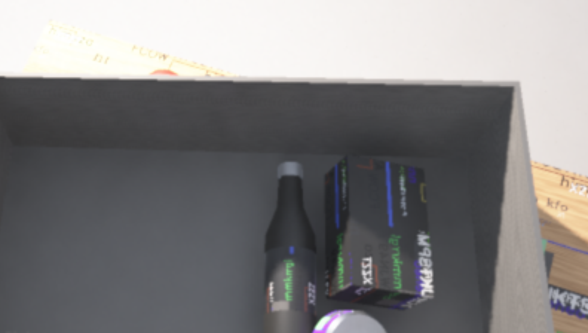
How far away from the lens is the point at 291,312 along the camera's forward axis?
82.3cm

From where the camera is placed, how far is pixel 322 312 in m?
0.888

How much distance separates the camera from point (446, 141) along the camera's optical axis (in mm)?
959

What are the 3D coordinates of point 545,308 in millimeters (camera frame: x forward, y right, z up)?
(741, 232, -134)

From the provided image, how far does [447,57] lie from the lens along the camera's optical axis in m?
2.134

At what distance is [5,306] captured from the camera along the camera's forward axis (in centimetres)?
85.0

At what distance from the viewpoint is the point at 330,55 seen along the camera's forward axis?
82.94 inches

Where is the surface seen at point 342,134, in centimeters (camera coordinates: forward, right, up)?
(93.7, 5.7, 3.8)

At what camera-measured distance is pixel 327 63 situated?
209.5 cm

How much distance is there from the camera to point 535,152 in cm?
202.4

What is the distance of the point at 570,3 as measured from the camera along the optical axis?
7.369 ft
